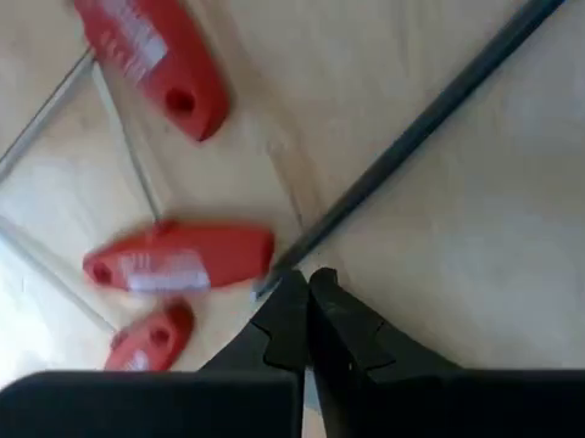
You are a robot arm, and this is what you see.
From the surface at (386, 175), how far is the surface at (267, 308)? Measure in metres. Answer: 0.054
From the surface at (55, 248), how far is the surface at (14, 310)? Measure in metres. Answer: 0.061
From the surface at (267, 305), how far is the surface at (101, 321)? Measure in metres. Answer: 0.129
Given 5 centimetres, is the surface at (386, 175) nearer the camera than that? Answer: No
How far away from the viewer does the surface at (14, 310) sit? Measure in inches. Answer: 7.6
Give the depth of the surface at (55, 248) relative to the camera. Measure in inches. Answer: 6.4
